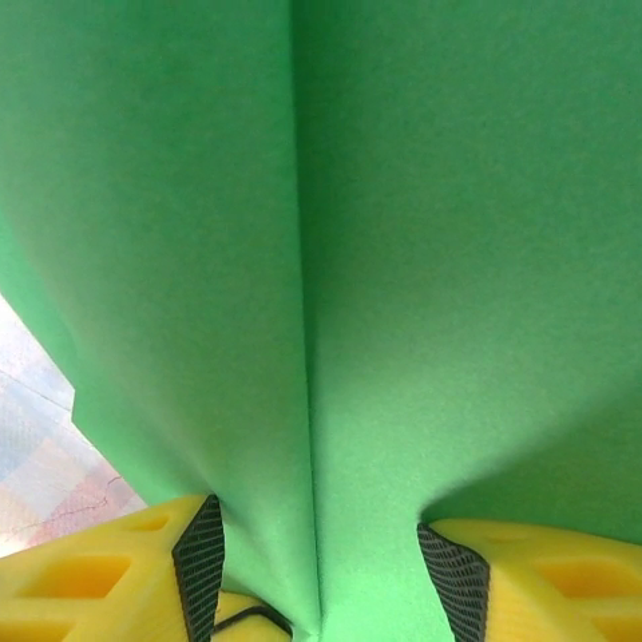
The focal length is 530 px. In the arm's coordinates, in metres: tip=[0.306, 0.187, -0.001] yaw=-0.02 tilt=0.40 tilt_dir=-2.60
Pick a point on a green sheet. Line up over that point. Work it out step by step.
Green sheet: at (357, 264)
Where the gripper would land: (335, 521)
Error right in the picture ≈ 0.002 m
Error up in the picture ≈ 0.052 m
Picture right, in the arm's axes = (cos(yaw), sin(yaw)) = (cos(-0.02), sin(-0.02)) = (1.000, -0.020)
Picture up, in the arm's axes = (-sin(yaw), cos(yaw)) = (0.020, 1.000)
Move = error right · picture right + error up · picture up = 0.002 · (1.000, -0.020) + 0.052 · (0.020, 1.000) = (0.003, 0.052) m
Goal = tip + move = (0.306, 0.187) + (0.003, 0.052) = (0.309, 0.239) m
Length of the move = √(0.003² + 0.052²) = 0.052 m
Already lined up (within 0.02 m)? 0.052 ≥ 0.02, so no
